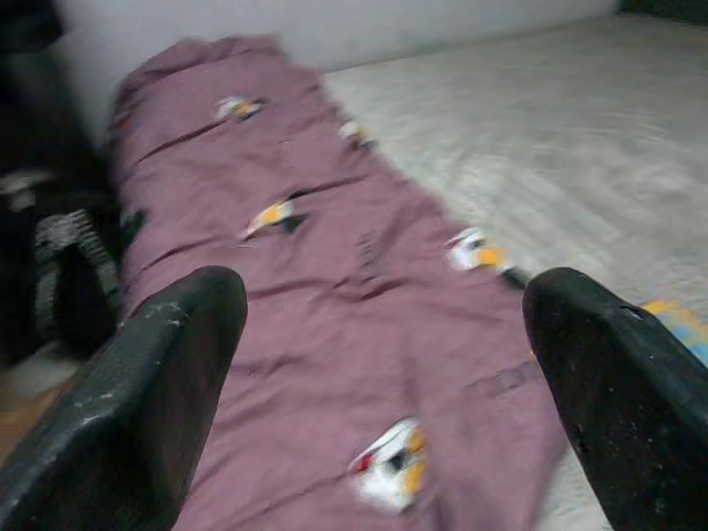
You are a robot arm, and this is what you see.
How far back from point (x=324, y=448) is point (x=157, y=276) along the optical axis, in inches?
In this image, point (x=157, y=276) is behind point (x=324, y=448) by roughly 9.2 inches.
For this image, determine the depth of point (x=350, y=416). Report lengths in inches.
Point (x=350, y=416) is at a depth of 16.3 inches.
how far is point (x=283, y=354) from point (x=157, y=276) in real life
Report lengths in inches.
Point (x=157, y=276) and point (x=283, y=354) sit about 10.5 inches from each other.
Give an estimate of the distance between point (x=324, y=448) and point (x=350, y=416). Report lengths in inches.
The segment joining point (x=324, y=448) and point (x=350, y=416) has a length of 1.4 inches.
For this image, determine the depth of point (x=284, y=282). Report lengths in inches.
Point (x=284, y=282) appears at a camera distance of 22.5 inches.
